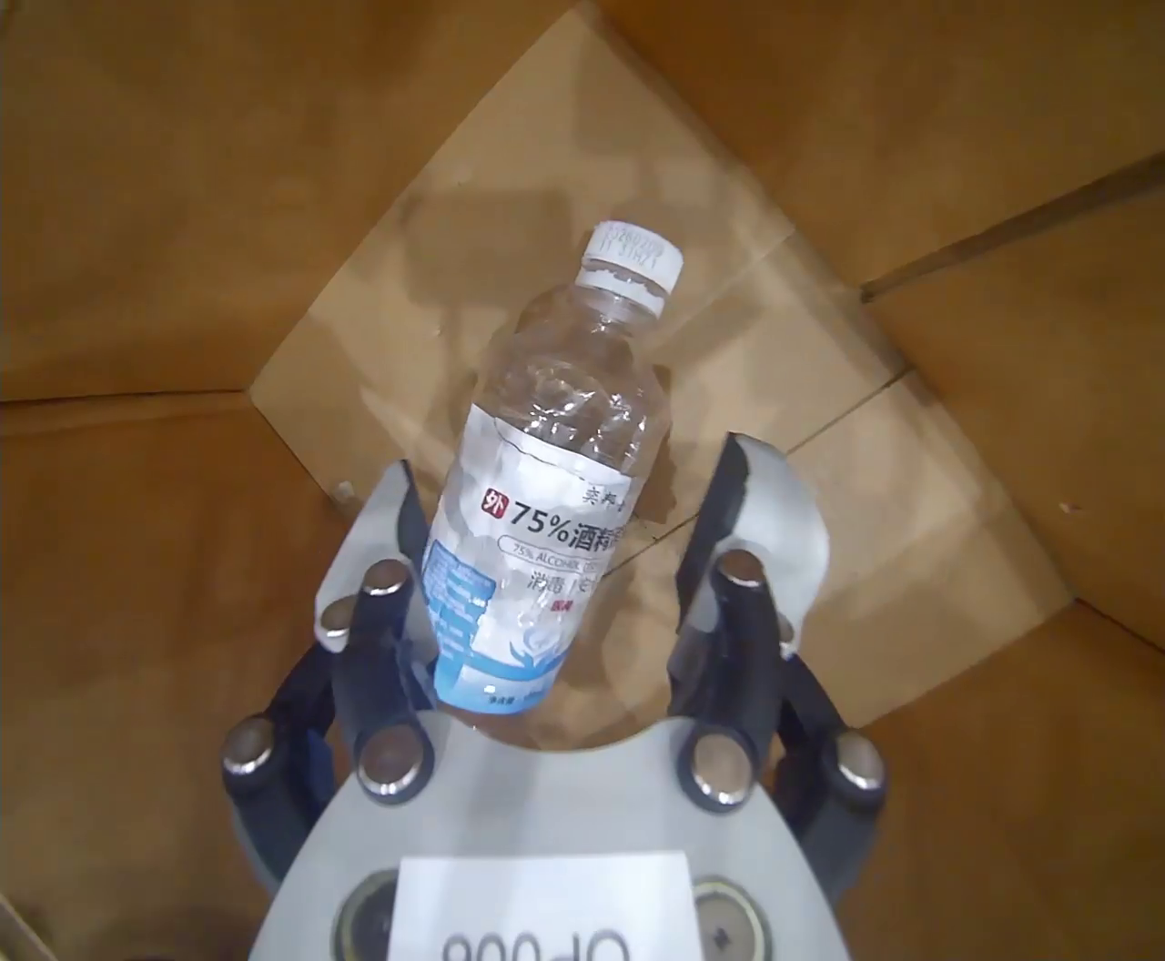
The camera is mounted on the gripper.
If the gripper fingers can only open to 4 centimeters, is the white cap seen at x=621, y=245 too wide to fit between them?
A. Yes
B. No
B
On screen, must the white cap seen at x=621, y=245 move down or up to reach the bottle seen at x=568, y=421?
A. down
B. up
A
